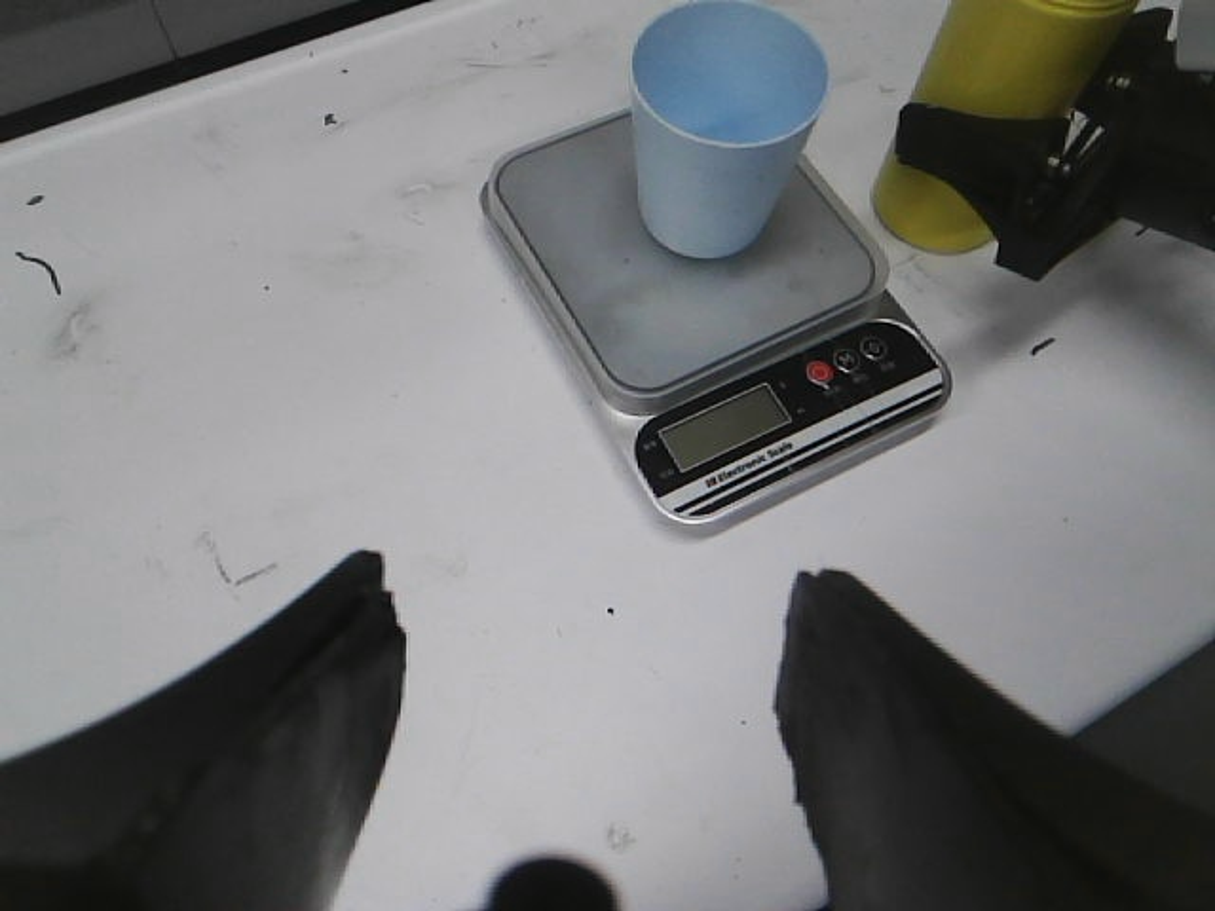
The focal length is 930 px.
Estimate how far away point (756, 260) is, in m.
0.413
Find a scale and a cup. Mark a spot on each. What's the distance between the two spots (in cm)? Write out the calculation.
Scale: pixel (748, 374), depth ≈ 40.3 cm
Cup: pixel (728, 74), depth ≈ 38.5 cm
Offset across the image ≈ 12.3 cm
Depth offset = 40.3 - 38.5 = 1.8 cm
Total distance = √(offset across the image² + depth offset²) = √(12.3² + 1.8²) = 12.4 cm
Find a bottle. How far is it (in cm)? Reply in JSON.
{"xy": [1007, 57], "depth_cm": 36.3}
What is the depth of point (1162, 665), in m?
0.372
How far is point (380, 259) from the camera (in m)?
0.451
